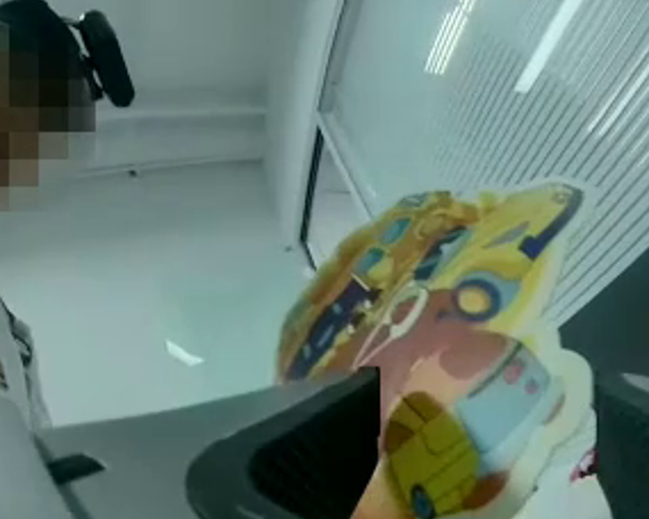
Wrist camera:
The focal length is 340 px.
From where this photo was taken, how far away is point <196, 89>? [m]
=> approx. 2.716m
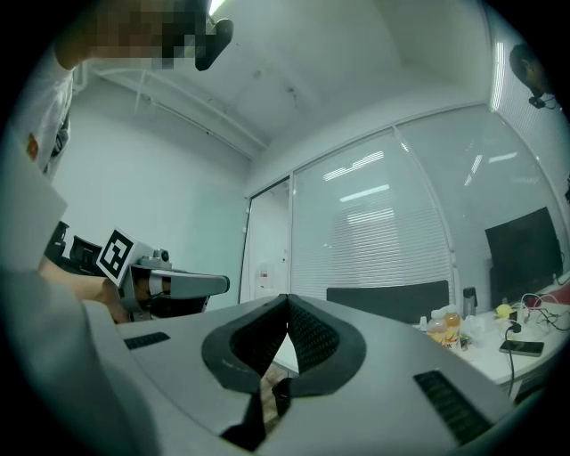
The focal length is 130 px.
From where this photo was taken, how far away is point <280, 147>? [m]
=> approx. 2.177m
